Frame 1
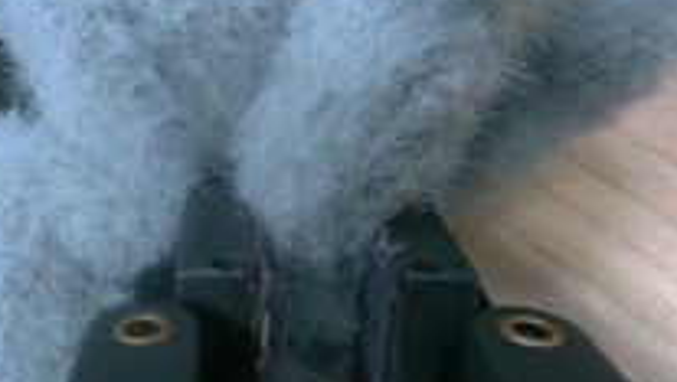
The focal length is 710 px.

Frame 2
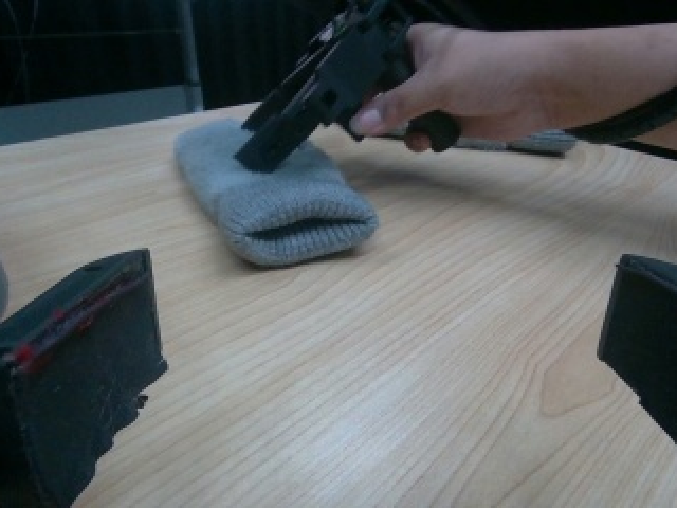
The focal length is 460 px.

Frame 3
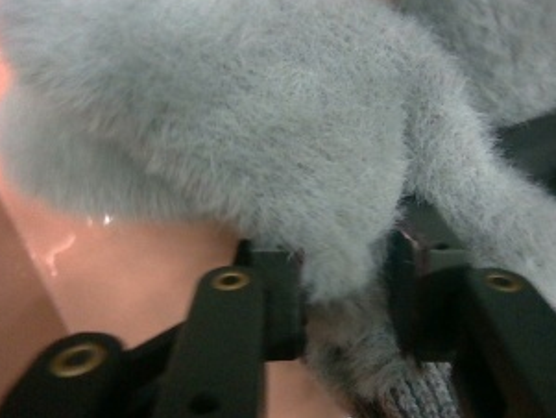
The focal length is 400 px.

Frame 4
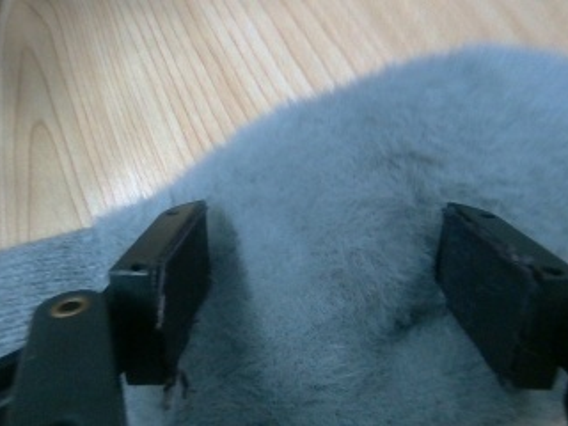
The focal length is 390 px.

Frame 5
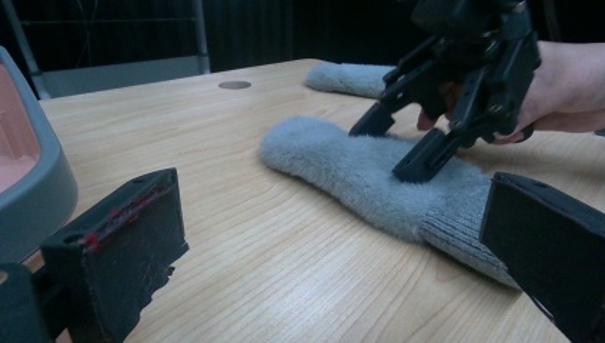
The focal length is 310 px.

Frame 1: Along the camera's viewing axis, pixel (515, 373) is 2.6 inches out.
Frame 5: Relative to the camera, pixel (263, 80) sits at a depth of 19.9 inches.
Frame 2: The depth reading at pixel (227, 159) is 12.2 inches.
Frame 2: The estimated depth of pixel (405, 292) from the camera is 9.1 inches.
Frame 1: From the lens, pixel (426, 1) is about 3.2 inches away.
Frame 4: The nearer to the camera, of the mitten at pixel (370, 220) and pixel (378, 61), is the mitten at pixel (370, 220).
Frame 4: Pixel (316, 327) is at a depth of 3.7 inches.
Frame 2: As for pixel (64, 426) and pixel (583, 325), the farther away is pixel (583, 325).
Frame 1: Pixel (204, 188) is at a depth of 3.6 inches.
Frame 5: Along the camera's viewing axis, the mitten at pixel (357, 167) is 8.4 inches out.
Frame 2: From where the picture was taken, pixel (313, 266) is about 9.9 inches away.
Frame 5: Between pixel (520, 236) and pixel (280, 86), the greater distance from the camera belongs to pixel (280, 86).
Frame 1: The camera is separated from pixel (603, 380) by 2.6 inches.
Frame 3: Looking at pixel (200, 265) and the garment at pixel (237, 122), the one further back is pixel (200, 265).
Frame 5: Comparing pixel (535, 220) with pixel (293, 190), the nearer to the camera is pixel (535, 220).
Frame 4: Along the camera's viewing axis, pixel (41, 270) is 3.9 inches out.
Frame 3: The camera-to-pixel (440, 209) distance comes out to 3.5 inches.
